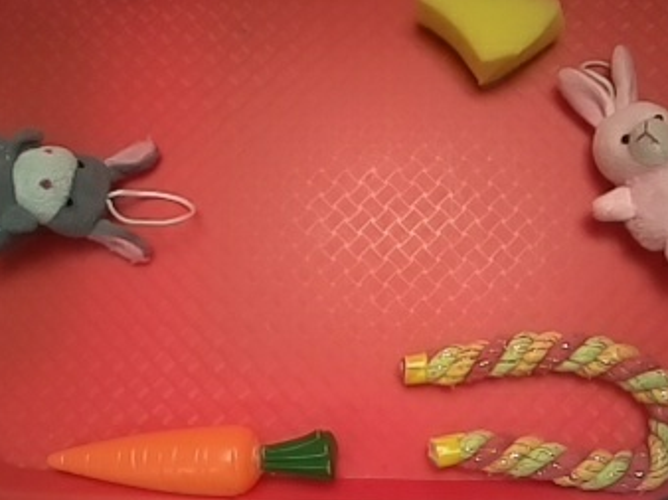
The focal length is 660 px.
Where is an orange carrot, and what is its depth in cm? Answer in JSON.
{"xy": [180, 459], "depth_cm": 28.5}
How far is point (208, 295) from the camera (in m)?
0.31
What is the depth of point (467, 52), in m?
0.30
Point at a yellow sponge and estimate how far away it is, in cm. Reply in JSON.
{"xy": [487, 18], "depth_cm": 29.6}
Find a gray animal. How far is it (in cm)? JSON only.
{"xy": [54, 198], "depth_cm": 27.7}
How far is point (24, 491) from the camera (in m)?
0.29
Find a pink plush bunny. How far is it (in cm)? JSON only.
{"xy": [655, 168], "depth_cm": 28.5}
